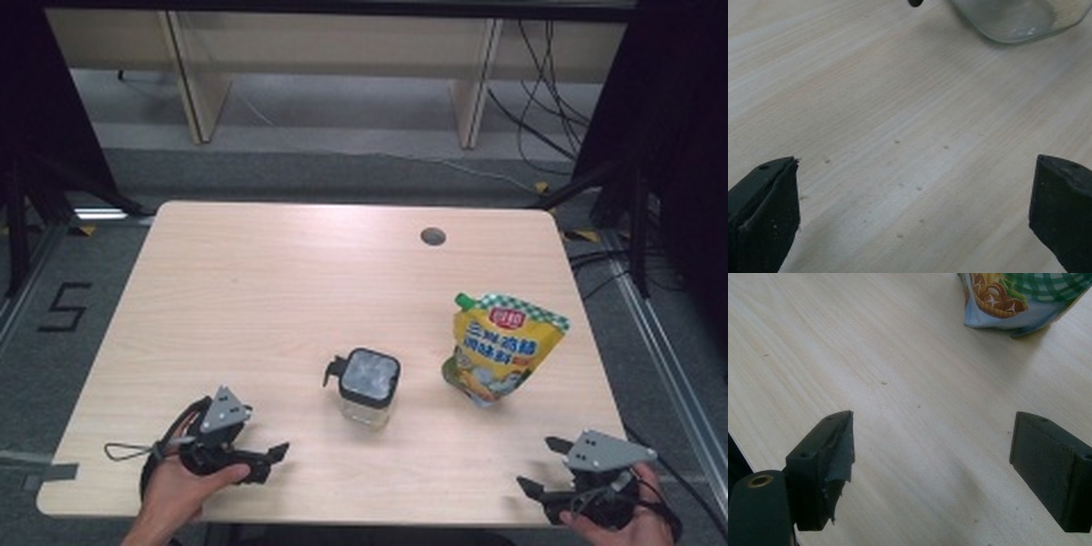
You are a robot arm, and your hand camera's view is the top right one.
From the viewpoint of this photo, the spot at column 876, row 31 is 0.175 m away.
The spot at column 769, row 125 has a depth from the camera of 0.136 m.
Between the spot at column 966, row 155 and the spot at column 1011, row 13, the one that comes first in depth is the spot at column 966, row 155.
As far as I can tell, the spot at column 781, row 81 is 0.150 m from the camera.
Comparing the spot at column 1001, row 198 with the spot at column 728, row 13, the nearer to the camera is the spot at column 1001, row 198.
As the crow flies, the spot at column 769, row 125 to the spot at column 966, row 155 is 0.089 m.
